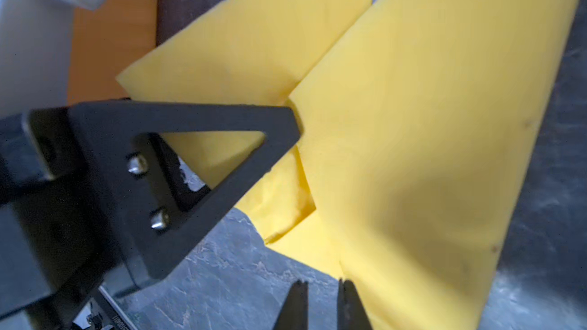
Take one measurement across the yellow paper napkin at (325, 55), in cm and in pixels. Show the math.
Real size ≈ 12.8 cm
Edges: (201, 17), (539, 121)
Size in pixels = sqrt((539 - 201)^2 + (121 - 17)^2) = 354 px
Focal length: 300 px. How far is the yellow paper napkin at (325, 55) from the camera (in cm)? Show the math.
Depth = focal length * real size / size in pixels = 300 * 12.8 / 354 = 10.8 cm
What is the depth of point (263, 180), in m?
0.140
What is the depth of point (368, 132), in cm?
11.5
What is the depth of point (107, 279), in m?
0.092
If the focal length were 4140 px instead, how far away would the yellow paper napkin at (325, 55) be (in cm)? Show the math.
Depth = focal length * real size / size in pixels = 4140 * 12.8 / 354 = 149.7 cm
